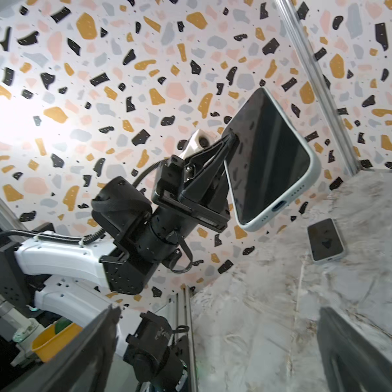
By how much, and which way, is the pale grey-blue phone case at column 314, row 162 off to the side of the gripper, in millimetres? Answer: Relative to the jaws, the side-to-side position of the pale grey-blue phone case at column 314, row 162 is 62 millimetres right.
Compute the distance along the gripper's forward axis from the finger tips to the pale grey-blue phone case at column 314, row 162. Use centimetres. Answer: The approach depth from the fingertips to the pale grey-blue phone case at column 314, row 162 is about 6.8 centimetres.
